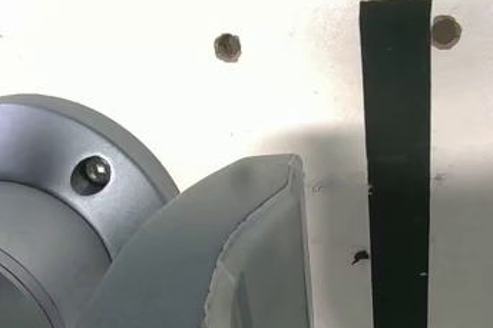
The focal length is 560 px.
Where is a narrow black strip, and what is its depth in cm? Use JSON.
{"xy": [393, 25], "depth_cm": 16.0}
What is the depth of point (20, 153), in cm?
17.7
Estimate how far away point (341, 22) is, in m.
0.16
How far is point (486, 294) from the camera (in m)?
0.20
